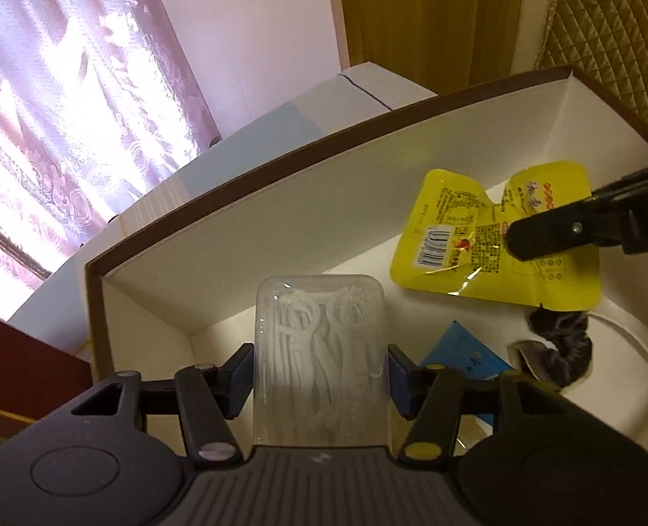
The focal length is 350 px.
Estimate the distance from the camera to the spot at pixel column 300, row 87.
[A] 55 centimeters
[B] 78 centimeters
[A] 55 centimeters
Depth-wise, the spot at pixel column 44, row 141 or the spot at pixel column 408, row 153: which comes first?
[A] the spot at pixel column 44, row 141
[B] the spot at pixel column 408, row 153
[B] the spot at pixel column 408, row 153
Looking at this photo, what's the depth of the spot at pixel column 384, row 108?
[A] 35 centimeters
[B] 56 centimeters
[A] 35 centimeters
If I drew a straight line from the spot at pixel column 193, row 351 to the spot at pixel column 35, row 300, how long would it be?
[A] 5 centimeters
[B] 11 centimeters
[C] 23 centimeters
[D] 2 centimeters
[C] 23 centimeters
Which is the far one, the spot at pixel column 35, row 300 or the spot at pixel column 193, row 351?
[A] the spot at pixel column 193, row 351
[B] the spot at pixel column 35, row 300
[B] the spot at pixel column 35, row 300
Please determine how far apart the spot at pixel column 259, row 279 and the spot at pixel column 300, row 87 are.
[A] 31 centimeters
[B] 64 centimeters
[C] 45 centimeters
[C] 45 centimeters
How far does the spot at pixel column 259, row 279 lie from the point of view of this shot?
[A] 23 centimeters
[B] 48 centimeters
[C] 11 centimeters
[A] 23 centimeters
